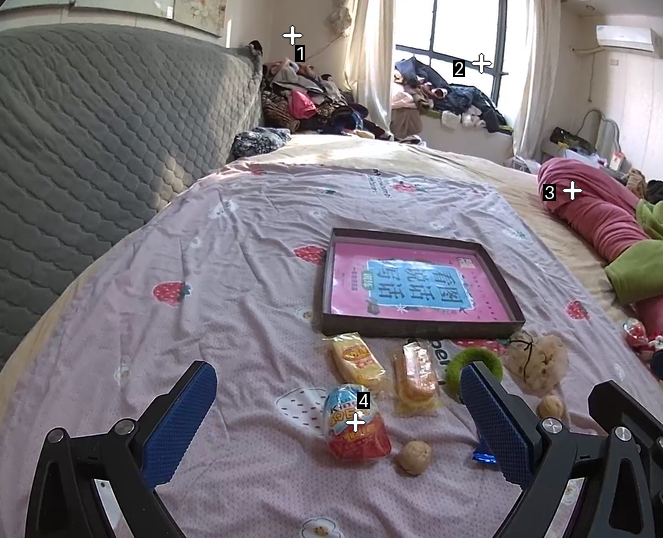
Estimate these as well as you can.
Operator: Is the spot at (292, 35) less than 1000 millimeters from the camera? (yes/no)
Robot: no
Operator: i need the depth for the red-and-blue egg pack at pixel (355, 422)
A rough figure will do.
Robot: 220 millimeters
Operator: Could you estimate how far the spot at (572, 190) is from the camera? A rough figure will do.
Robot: 731 millimeters
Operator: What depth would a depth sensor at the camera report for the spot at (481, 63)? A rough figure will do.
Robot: 2542 millimeters
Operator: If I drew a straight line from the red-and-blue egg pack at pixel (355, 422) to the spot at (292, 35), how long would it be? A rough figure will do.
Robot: 2930 millimeters
